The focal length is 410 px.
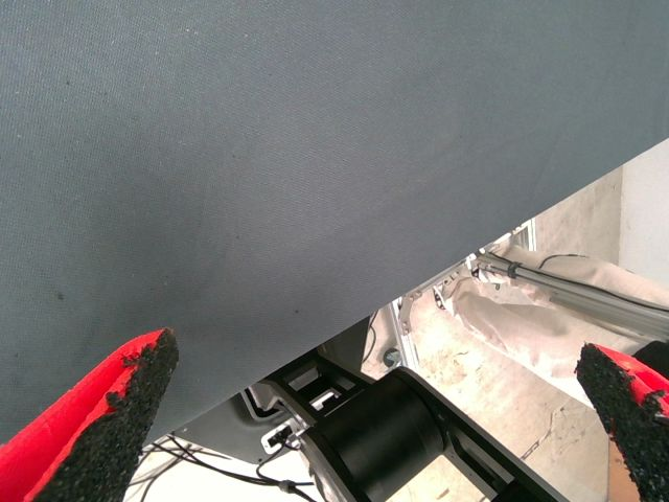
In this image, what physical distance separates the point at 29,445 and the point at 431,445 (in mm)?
499

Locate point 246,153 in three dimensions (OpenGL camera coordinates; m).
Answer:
(-0.042, 0.045, -0.180)

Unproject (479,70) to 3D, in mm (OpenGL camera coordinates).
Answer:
(81, 109, -238)

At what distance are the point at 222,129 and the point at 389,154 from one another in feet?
0.296

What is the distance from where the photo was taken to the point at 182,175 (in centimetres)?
16.8

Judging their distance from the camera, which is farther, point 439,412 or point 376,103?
point 439,412

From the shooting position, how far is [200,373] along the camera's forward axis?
19.3 cm

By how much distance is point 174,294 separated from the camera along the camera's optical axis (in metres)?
0.178

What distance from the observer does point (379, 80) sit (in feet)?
0.674

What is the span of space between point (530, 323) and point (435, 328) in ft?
1.562

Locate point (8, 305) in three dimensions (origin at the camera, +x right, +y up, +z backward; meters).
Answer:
(-0.122, -0.019, -0.147)

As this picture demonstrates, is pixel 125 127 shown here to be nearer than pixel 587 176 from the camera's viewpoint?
Yes

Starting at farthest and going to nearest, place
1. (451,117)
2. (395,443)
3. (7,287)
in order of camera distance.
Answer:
(395,443), (451,117), (7,287)

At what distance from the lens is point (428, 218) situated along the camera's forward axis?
0.806 feet

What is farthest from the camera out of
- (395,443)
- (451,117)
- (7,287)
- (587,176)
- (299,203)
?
(395,443)

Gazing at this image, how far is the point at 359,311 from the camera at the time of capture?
236 millimetres

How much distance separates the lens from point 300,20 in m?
0.178

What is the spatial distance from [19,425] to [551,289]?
128.3cm

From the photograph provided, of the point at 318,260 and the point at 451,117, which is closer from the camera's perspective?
the point at 318,260

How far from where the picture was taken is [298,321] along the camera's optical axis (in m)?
0.215

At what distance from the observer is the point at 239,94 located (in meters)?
0.172

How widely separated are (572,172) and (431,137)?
0.147 m

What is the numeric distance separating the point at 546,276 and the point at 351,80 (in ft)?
3.960
